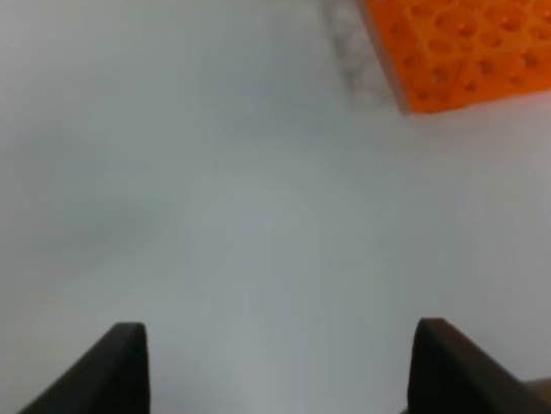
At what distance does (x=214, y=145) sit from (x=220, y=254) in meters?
0.077

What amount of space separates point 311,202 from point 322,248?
0.031 m

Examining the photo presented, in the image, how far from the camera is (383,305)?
326mm

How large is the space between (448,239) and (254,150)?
0.126m

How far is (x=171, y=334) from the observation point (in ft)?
1.028

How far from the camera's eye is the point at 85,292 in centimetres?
32.5

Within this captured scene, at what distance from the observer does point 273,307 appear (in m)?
0.323

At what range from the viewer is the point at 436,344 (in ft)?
0.354

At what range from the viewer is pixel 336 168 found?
375 mm

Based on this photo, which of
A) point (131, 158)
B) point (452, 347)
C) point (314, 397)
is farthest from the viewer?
point (131, 158)

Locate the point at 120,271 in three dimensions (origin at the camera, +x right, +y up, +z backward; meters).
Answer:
(-0.084, -0.035, -0.332)

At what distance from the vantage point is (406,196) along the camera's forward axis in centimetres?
36.5

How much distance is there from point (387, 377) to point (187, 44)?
0.260 meters

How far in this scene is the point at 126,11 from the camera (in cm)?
44.4

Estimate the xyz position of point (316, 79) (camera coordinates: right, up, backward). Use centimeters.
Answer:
(2.7, 8.5, -41.5)

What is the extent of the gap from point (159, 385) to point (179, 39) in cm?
24.4

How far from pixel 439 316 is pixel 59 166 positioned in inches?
9.16

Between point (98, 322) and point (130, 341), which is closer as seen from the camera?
point (130, 341)

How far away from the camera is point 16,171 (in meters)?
0.366

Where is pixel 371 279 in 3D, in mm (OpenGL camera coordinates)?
(52, -39, -334)

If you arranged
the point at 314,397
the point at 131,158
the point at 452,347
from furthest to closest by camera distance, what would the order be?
the point at 131,158
the point at 314,397
the point at 452,347

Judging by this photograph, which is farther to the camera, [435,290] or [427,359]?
[435,290]

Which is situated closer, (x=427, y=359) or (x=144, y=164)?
(x=427, y=359)
